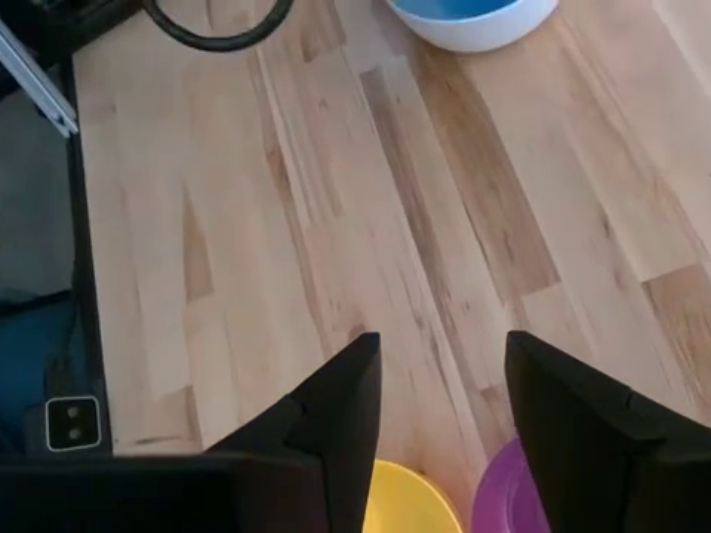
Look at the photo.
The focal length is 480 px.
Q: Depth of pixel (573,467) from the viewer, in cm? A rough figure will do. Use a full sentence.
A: Relative to the camera, pixel (573,467) sits at a depth of 7 centimeters.
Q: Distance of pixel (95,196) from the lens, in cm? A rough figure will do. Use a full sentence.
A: From where the picture was taken, pixel (95,196) is about 53 centimeters away.
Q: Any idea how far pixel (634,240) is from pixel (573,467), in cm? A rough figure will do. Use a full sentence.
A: Between pixel (634,240) and pixel (573,467), the distance is 28 centimeters.
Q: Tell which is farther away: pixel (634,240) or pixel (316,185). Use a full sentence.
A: From the camera's viewpoint, the farther of pixel (634,240) and pixel (316,185) is pixel (316,185).
